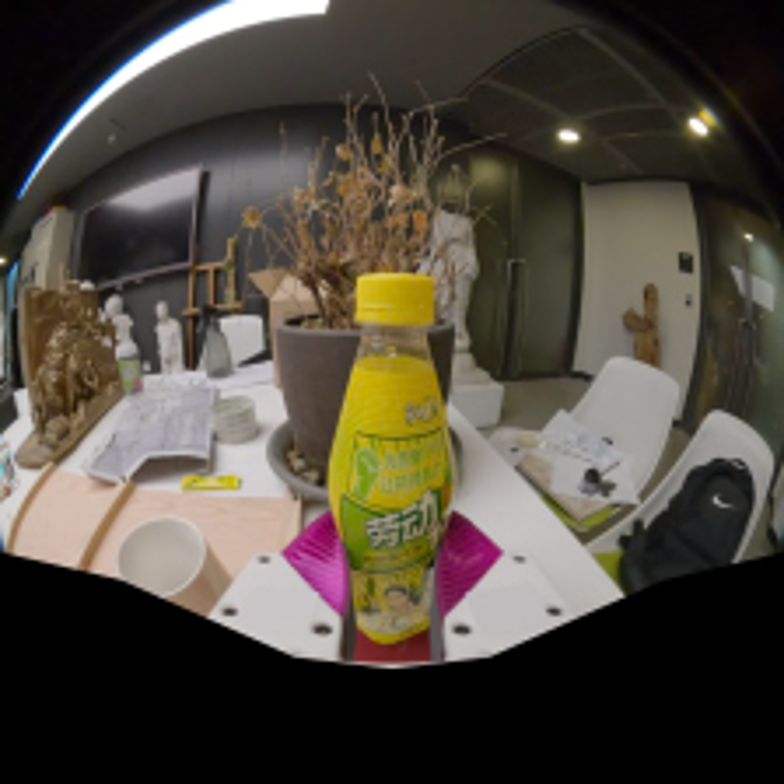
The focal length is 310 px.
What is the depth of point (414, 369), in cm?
9.7
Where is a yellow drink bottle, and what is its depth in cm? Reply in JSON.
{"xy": [390, 460], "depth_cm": 9.8}
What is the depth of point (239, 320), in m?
1.529
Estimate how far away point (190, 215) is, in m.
1.676
